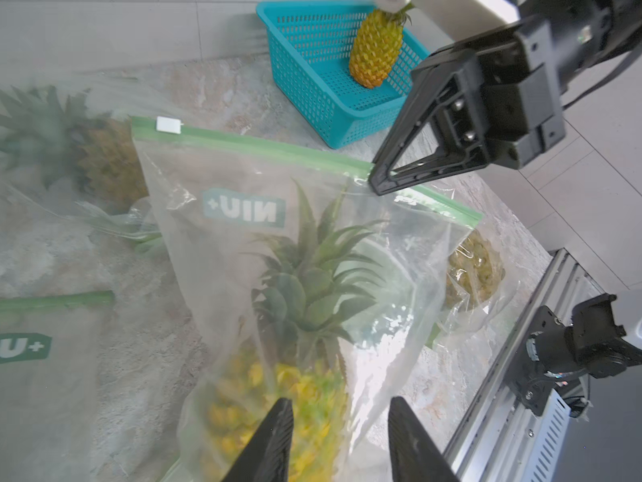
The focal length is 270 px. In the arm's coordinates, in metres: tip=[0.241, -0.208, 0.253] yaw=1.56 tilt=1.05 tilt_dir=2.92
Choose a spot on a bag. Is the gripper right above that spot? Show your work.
Bag: at (33, 348)
Going straight down, the gripper lands at: (266, 418)
Error right in the image: about -0.217 m
Error up in the image: about 0.051 m
Image right, in the arm's axes = (cos(yaw), sin(yaw)) = (cos(1.56), sin(1.56)) = (0.011, 1.000)
Image up, in the arm's axes = (-sin(yaw), cos(yaw)) = (-1.000, 0.011)
Move = error right * image right + error up * image up = -0.217 * (0.011, 1.000) + 0.051 * (-1.000, 0.011) = (-0.053, -0.216) m
New position = tip + move = (0.241, -0.208) + (-0.053, -0.216) = (0.188, -0.424) m
Length of the move = sqrt((-0.053)^2 + (-0.216)^2) = 0.222 m
Lined up (within 0.02 m)? 0.222 >= 0.02, so no
